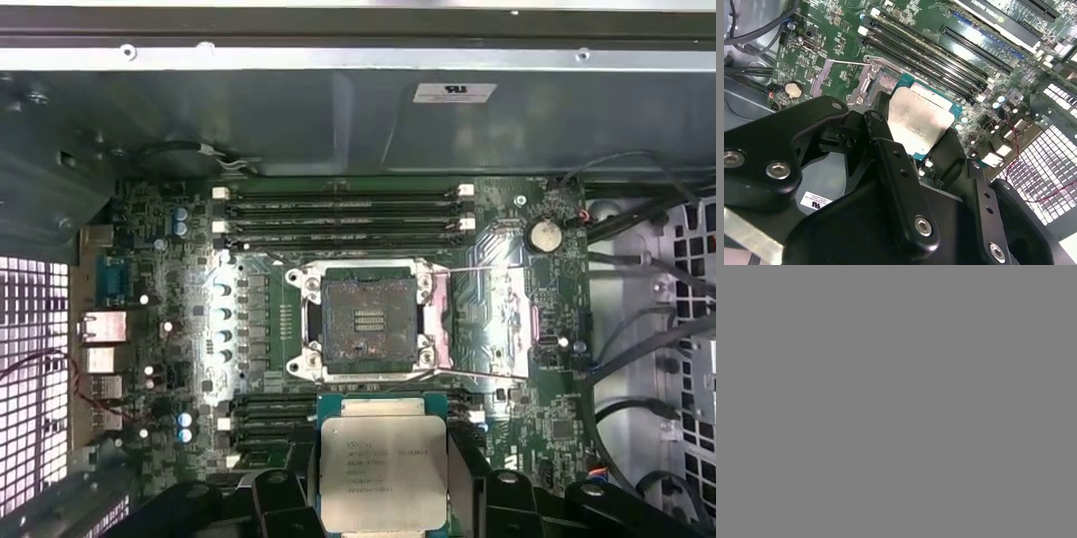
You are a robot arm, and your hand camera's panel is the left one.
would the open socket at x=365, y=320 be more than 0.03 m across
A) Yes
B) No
A) Yes
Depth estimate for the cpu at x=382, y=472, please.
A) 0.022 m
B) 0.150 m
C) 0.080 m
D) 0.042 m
B) 0.150 m
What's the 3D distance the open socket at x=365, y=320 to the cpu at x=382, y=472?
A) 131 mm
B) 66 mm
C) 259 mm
A) 131 mm
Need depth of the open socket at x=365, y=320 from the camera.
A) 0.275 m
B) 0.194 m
A) 0.275 m
